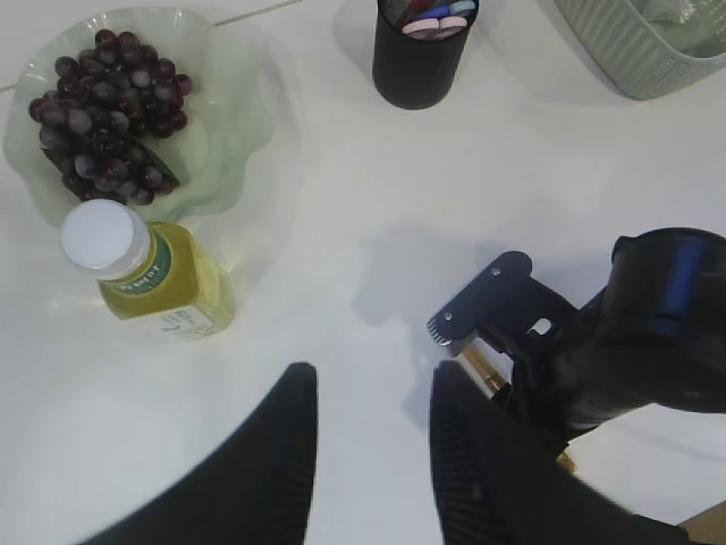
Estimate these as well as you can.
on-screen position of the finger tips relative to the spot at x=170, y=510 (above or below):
Above.
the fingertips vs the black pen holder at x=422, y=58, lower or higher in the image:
Lower.
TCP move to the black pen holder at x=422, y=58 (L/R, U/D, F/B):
Right 2 inches; up 2 inches; forward 15 inches.
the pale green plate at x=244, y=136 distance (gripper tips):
17 inches.
